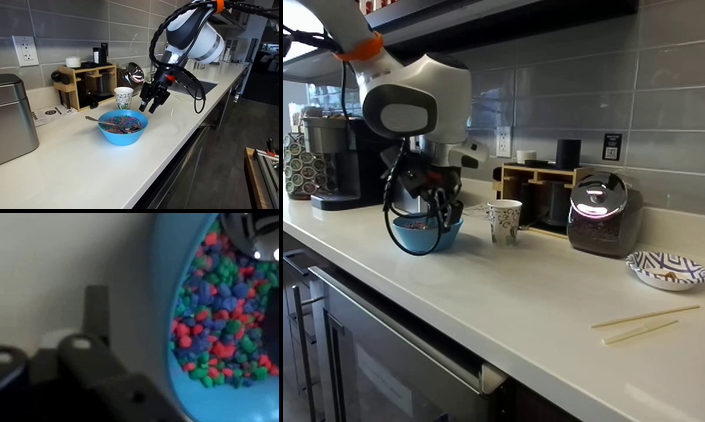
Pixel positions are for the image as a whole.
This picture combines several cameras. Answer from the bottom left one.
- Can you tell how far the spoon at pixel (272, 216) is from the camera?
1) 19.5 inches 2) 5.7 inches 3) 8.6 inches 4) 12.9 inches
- 3
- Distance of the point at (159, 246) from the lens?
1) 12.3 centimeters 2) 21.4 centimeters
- 2
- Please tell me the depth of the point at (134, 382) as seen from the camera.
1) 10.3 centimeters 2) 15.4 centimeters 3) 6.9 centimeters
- 1
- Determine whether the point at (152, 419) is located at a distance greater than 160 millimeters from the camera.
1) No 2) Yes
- 1
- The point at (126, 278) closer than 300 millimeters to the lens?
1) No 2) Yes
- 2
